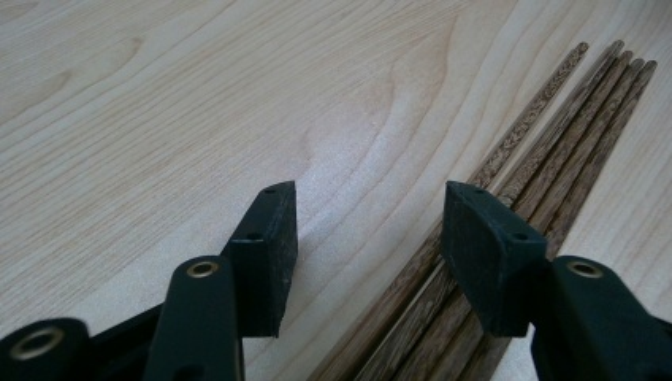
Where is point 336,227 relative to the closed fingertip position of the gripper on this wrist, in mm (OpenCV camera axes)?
(-9, 5, 2)

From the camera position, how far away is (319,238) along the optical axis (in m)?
0.11

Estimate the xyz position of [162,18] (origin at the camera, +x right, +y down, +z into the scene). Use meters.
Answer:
(-0.085, -0.084, 0.167)

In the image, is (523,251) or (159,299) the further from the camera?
(159,299)

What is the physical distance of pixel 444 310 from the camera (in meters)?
0.10

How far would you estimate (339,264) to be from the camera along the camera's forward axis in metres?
0.11

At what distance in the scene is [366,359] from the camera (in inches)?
3.75

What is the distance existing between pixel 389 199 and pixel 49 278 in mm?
110

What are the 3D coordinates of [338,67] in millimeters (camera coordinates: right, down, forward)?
(1, -55, 154)

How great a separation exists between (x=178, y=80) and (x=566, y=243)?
16.3cm

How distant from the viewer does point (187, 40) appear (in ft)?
0.52

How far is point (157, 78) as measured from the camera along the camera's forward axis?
14.7cm

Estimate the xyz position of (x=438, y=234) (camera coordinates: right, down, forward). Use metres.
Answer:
(0.034, 0.015, 0.116)

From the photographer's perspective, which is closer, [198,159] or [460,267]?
[460,267]

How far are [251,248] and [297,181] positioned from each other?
5.7cm

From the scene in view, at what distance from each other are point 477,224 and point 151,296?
0.09 metres

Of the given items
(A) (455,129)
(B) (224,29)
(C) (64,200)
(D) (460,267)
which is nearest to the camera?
(D) (460,267)

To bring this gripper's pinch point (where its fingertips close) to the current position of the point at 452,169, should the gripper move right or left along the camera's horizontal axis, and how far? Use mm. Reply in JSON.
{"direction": "right", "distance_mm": 34}

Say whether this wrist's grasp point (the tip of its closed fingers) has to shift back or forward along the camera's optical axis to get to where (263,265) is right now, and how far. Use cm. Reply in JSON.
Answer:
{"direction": "back", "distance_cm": 4.3}

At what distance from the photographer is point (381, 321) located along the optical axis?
10.1cm

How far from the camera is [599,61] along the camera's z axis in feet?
0.52

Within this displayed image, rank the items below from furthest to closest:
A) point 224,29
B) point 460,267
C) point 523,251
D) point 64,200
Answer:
point 224,29 → point 64,200 → point 460,267 → point 523,251

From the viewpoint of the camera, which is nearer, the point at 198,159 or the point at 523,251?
the point at 523,251

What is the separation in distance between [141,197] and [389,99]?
0.336 ft

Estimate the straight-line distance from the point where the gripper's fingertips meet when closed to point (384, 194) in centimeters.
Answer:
1.4

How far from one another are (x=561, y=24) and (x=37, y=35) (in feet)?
0.84

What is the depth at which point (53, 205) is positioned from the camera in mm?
116
